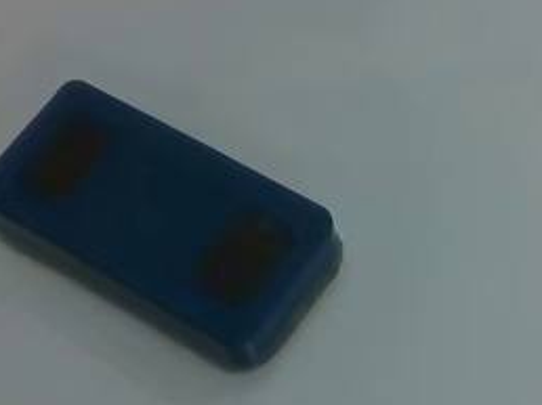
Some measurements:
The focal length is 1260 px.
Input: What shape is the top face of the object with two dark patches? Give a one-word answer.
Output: Rectangle
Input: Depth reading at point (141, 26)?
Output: 0.471m
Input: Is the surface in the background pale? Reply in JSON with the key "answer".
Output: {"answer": "yes"}
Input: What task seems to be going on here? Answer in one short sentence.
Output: The camera seems to be looking down at a single object on a plain surface, perhaps to pick it up.
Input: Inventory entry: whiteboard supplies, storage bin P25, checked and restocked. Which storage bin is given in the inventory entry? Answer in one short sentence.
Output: The storage bin given is P25.
